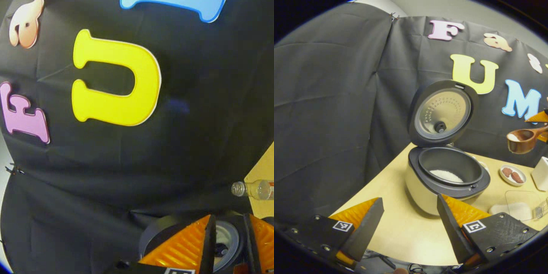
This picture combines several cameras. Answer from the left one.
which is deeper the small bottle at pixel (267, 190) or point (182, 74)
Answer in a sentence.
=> Looking at the small bottle at pixel (267, 190) and point (182, 74), the one further back is point (182, 74).
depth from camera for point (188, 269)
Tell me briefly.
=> The picture puts point (188, 269) at a depth of 72 mm.
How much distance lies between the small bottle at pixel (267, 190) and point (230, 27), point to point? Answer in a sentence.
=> The estimated distance from point (230, 27) to the small bottle at pixel (267, 190) is 492 mm.
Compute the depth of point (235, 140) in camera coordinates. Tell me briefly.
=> The range from the camera to point (235, 140) is 584 mm.
